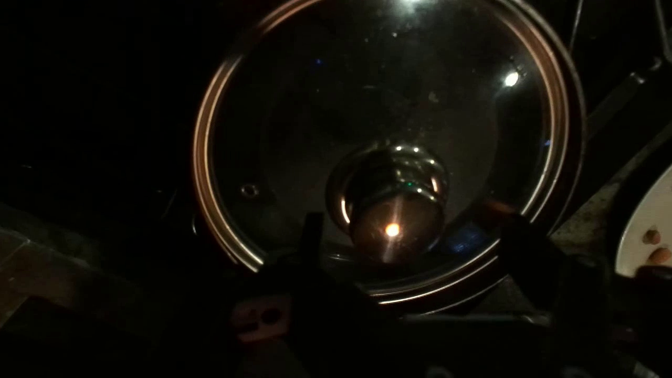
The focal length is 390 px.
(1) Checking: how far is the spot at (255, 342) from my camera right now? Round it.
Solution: 11 centimeters.
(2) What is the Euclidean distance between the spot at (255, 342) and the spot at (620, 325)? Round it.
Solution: 11 centimeters.
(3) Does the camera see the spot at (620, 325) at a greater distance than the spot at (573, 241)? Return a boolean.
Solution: False
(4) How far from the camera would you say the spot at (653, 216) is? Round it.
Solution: 31 centimeters.
